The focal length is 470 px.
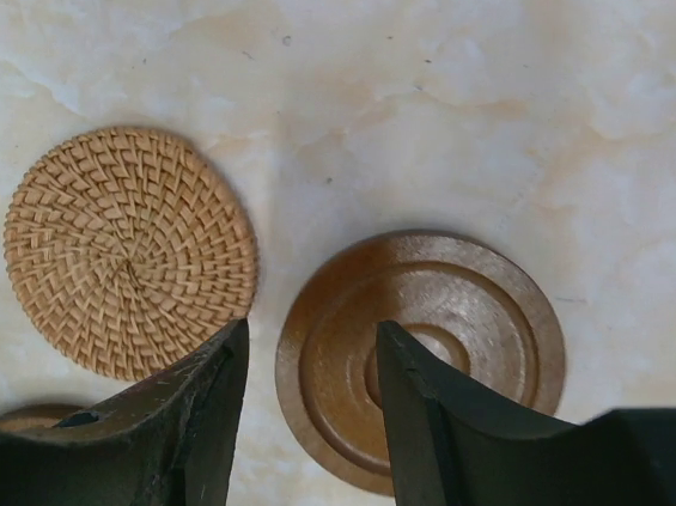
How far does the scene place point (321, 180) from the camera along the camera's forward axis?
0.175 metres

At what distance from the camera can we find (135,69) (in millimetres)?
167

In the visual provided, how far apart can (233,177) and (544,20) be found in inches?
4.81

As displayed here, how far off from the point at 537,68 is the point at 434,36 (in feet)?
0.125

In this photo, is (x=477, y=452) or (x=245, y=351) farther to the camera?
(x=245, y=351)

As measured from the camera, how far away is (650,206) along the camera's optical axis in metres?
0.176

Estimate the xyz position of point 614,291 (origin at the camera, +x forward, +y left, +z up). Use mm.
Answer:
(183, -107, -15)

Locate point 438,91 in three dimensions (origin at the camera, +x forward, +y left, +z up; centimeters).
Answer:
(16.8, -3.6, 5.7)

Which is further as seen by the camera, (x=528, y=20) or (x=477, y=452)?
(x=528, y=20)

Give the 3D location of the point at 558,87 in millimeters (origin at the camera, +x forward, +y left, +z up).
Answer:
(168, -78, 58)

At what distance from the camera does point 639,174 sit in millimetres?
174

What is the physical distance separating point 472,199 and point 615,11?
78 millimetres

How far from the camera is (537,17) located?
0.163 m

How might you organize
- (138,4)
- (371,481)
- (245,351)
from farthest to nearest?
1. (371,481)
2. (138,4)
3. (245,351)

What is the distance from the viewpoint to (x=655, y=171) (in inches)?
6.83

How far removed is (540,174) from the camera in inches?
6.85

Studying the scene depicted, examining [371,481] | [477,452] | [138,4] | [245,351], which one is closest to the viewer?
[477,452]

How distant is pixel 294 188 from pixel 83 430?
125mm

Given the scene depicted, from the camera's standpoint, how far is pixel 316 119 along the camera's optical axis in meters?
0.170

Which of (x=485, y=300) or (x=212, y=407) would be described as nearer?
(x=212, y=407)

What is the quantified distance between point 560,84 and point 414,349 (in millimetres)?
117

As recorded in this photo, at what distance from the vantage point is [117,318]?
18.1 centimetres

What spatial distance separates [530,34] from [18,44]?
182 mm
